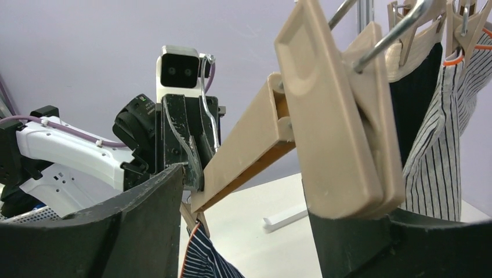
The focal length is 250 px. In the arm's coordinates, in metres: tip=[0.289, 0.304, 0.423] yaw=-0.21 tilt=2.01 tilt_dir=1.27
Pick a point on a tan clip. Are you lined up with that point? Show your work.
Tan clip: at (339, 101)
Spot straight below the gripper: (242, 167)
Gap right in the image ≈ 0.034 m
Gap up in the image ≈ -0.074 m (measured parallel to the ground, though from here the point appears above the landing spot)
Image right, in the arm's axes = (cos(yaw), sin(yaw)) = (cos(-0.21), sin(-0.21)) = (0.978, -0.208)
Image up, in the arm's axes = (-sin(yaw), cos(yaw)) = (0.208, 0.978)
Move = gap right · image right + gap up · image up = 0.034 · (0.978, -0.208) + (-0.074) · (0.208, 0.978) = (0.018, -0.079) m
New position = tip + move = (0.289, 0.304) + (0.018, -0.079) = (0.307, 0.225) m
Length of the move = √(0.018² + (-0.079)²) = 0.081 m
Lined up (within 0.02 m)? 0.081 ≥ 0.02, so no
